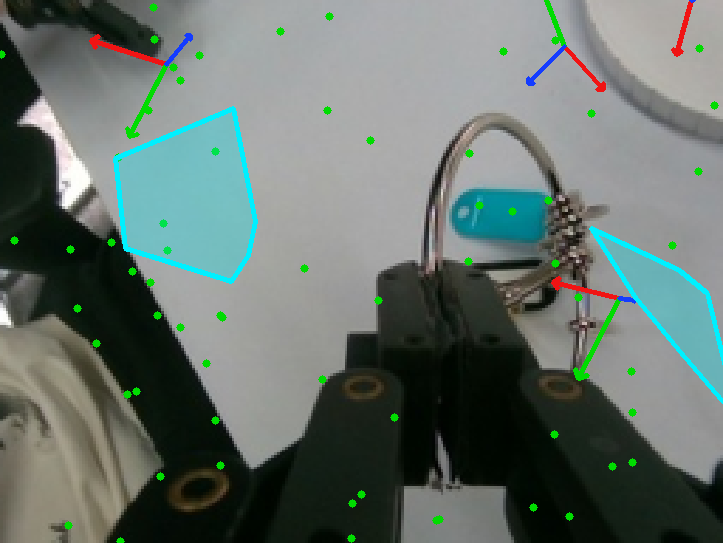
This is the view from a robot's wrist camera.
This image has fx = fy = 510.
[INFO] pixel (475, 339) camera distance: 3.0 inches.
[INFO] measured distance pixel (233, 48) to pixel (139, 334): 8.8 inches.
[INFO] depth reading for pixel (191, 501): 2.2 inches.
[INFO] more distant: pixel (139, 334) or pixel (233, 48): Pixel (139, 334).
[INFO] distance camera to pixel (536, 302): 8.2 inches.
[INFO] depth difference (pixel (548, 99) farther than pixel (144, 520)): 6.8 inches.
